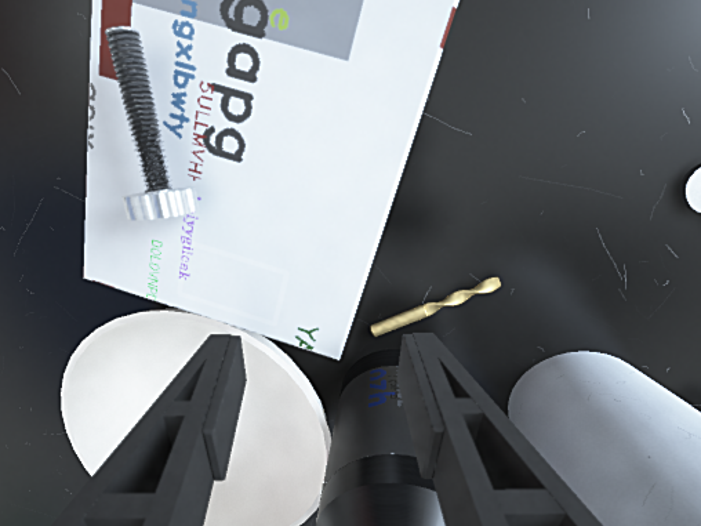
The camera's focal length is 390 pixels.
Which direction and how far sideways to align the fingertips with the bottle in inches? Format: JSON Positive means right. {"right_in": 0.7}
How far is the drill bit beyond where the jaws currently end, along the gripper axis in inches? Format: JSON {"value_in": 2.9}
What's the horizontal offset of the bowl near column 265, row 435 from the tool tip in this view in inches? Format: JSON Positive means right. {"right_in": -1.2}
Does the cup sit on the left-hand side of the gripper in this picture? Format: JSON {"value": false}
Need depth of the bolt from the camera. [inches] Format: JSON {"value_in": 2.9}
which one closer to gripper, the box near column 262, row 124 or the spot at pixel column 71, row 485? Format: JSON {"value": "box near column 262, row 124"}
